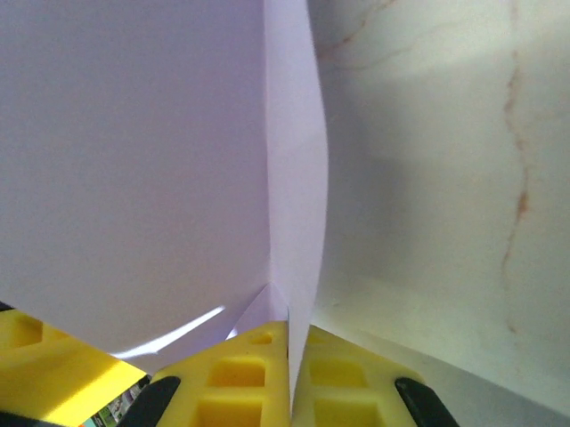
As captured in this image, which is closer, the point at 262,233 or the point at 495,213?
the point at 495,213

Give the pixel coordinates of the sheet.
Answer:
[134,133]

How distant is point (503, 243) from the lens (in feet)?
0.175

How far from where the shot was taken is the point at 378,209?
67mm

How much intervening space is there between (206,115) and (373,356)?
62 mm

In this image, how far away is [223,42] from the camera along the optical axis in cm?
6.8

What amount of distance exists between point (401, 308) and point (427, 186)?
29 mm

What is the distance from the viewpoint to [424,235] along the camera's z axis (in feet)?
0.205

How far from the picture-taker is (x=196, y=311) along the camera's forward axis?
104 millimetres

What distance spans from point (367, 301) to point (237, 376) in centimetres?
3.3

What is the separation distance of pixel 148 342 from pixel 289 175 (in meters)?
0.069

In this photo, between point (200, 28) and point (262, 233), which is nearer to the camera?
point (200, 28)

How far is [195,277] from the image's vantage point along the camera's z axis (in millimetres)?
97

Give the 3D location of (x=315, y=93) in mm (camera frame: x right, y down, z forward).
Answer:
(6, -21, 62)

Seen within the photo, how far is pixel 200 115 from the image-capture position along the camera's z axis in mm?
75

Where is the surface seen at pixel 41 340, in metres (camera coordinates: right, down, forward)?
(-0.070, 0.037, 0.101)

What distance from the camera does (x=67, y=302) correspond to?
0.090 metres

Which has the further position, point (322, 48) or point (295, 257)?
point (295, 257)
